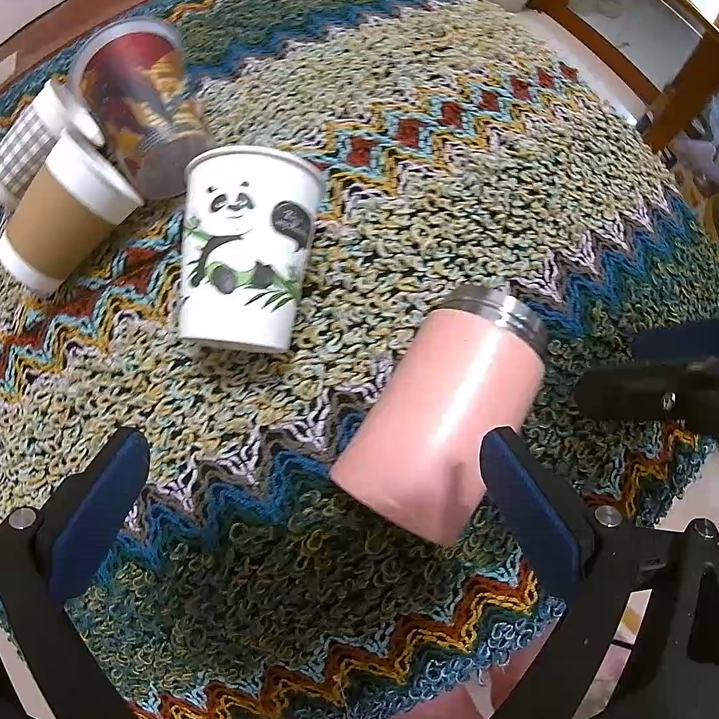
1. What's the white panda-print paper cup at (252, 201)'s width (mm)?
57
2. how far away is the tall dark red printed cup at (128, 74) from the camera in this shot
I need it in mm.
194
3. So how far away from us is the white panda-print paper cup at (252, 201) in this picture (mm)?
166
